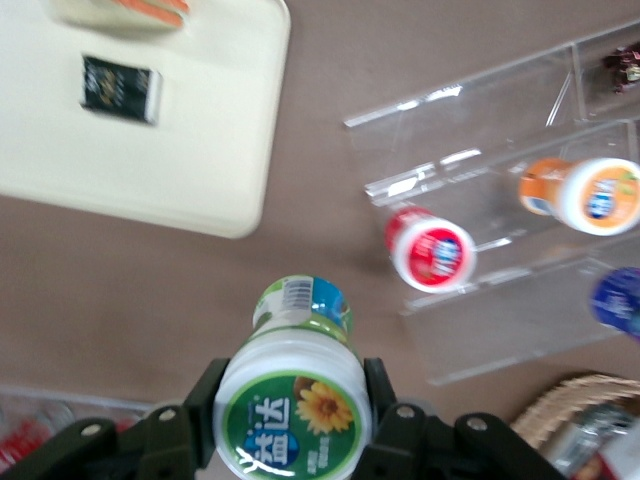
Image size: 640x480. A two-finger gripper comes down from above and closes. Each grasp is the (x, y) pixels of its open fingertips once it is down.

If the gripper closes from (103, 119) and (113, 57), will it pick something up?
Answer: Yes

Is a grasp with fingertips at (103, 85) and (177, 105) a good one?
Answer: No

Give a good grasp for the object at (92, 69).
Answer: [[123, 127], [129, 56]]

